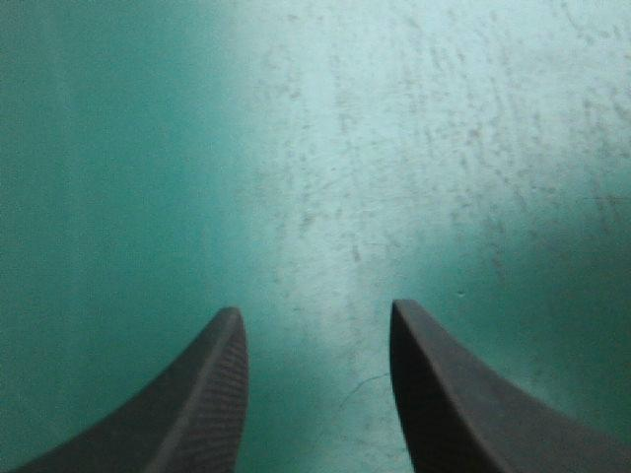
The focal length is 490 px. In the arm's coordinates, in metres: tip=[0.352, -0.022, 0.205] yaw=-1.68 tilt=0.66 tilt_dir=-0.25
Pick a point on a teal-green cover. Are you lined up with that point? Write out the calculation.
Teal-green cover: at (394, 147)
Going straight down, the gripper lands at: (288, 348)
Offset right in the image ≈ 0.064 m
Offset up in the image ≈ 0.113 m
Image right, in the arm's axes = (cos(yaw), sin(yaw)) = (cos(-1.68), sin(-1.68)) = (-0.109, -0.994)
Image up, in the arm's axes = (-sin(yaw), cos(yaw)) = (0.994, -0.109)
Move = offset right * image right + offset up * image up = 0.064 * (-0.109, -0.994) + 0.113 * (0.994, -0.109) = (0.105, -0.076) m
Target = tip + move = (0.352, -0.022) + (0.105, -0.076) = (0.457, -0.098) m
Length of the move = sqrt(0.105^2 + (-0.076)^2) = 0.130 m
Lined up (within 0.02 m)? 0.130 >= 0.02, so no
